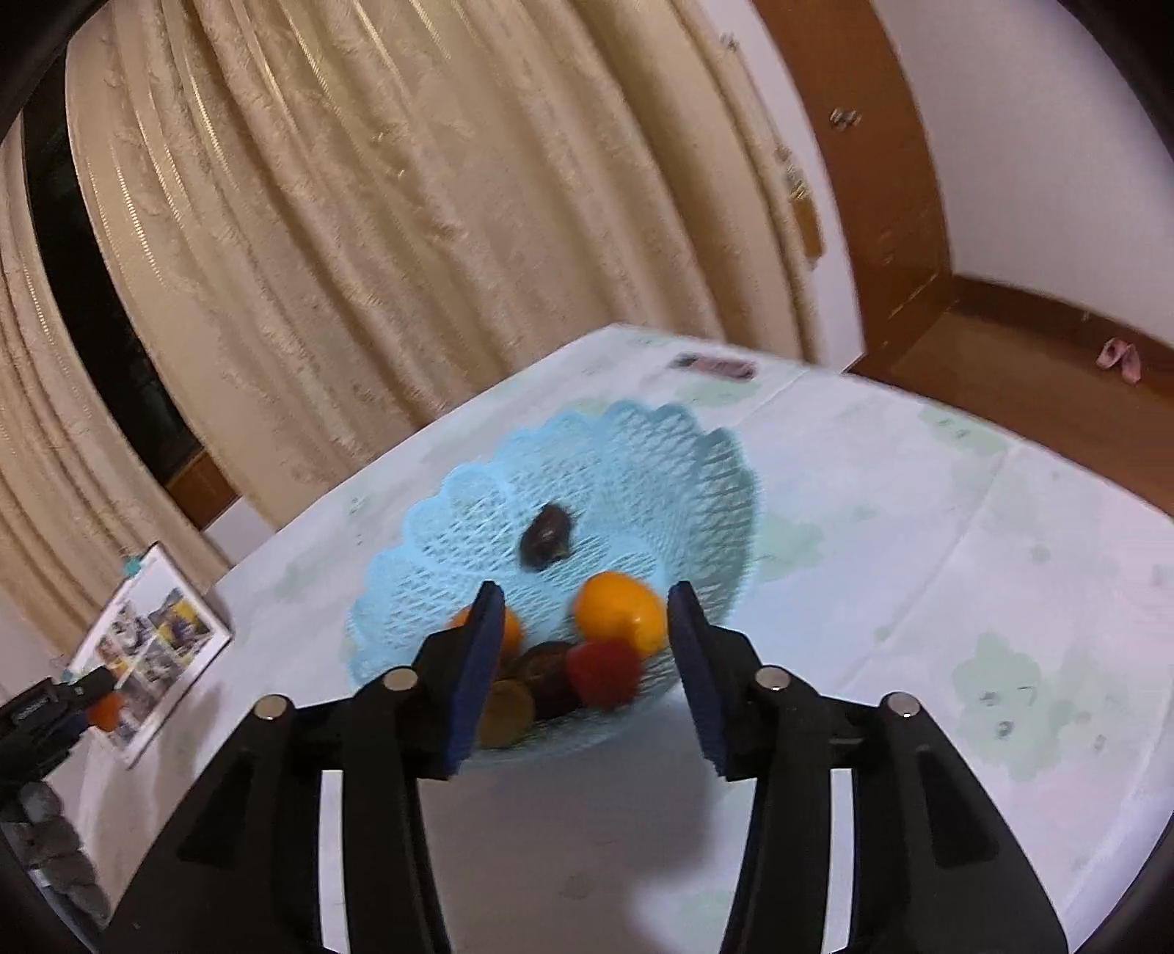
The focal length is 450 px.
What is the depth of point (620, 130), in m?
0.608
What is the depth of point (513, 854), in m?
0.136
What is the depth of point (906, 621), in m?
0.144
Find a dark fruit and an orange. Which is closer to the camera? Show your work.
Dark fruit: at (544, 544), depth ≈ 25.0 cm
Orange: at (613, 604), depth ≈ 18.0 cm
Compare the depths: 18.0 < 25.0
Closer: orange
